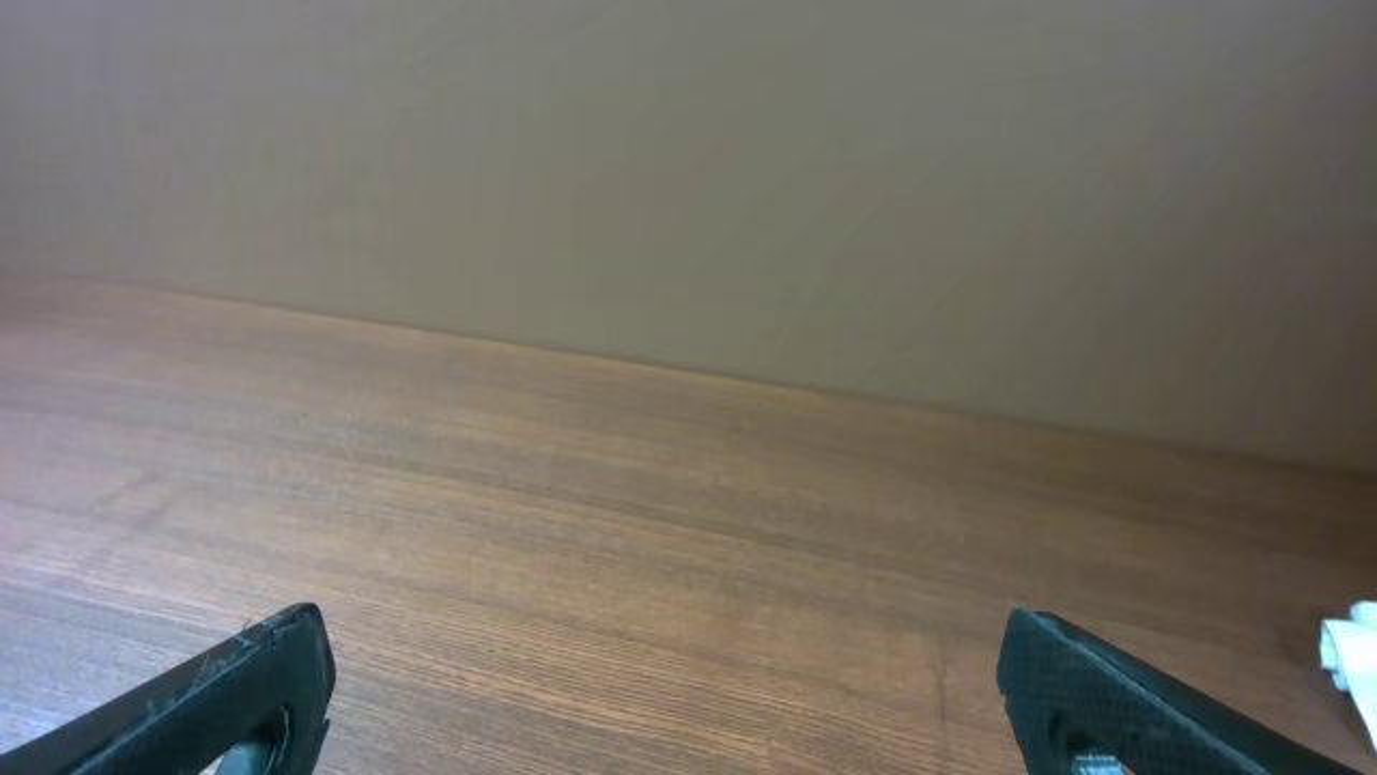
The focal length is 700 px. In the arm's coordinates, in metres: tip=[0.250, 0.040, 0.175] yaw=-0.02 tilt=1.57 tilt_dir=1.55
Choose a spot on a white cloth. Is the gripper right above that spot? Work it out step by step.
White cloth: at (1337, 631)
Where the gripper would land: below the picture
Gap right in the picture ≈ 0.344 m
Gap up in the picture ≈ 0.198 m
Picture right, in the arm's axes = (cos(yaw), sin(yaw)) = (cos(-0.02), sin(-0.02)) = (1.000, -0.020)
Picture up, in the arm's axes = (-sin(yaw), cos(yaw)) = (0.020, 1.000)
Move = gap right · picture right + gap up · picture up = 0.344 · (1.000, -0.020) + 0.198 · (0.020, 1.000) = (0.348, 0.191) m
New position = tip + move = (0.250, 0.040) + (0.348, 0.191) = (0.598, 0.231) m
Distance to move = √(0.348² + 0.191²) = 0.397 m
Lined up (within 0.02 m)? 0.397 ≥ 0.02, so no
